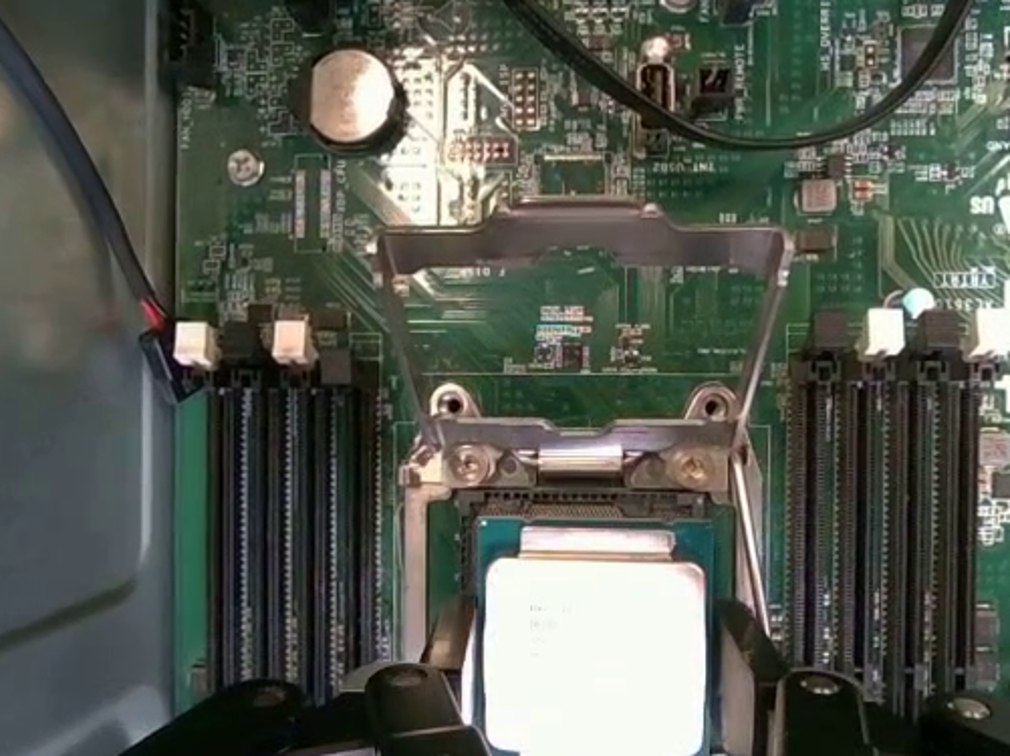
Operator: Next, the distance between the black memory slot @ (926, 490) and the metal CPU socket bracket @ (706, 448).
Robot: Around 0.046 meters, point to point.
